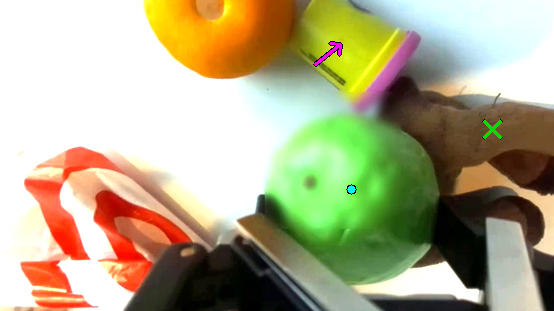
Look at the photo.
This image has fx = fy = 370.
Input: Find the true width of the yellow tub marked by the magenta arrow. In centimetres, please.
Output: Somewhere near 3.8 cm.
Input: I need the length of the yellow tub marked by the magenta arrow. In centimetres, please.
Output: Estimated 5.7 cm.
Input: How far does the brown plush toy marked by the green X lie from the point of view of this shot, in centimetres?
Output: 17.2 cm.
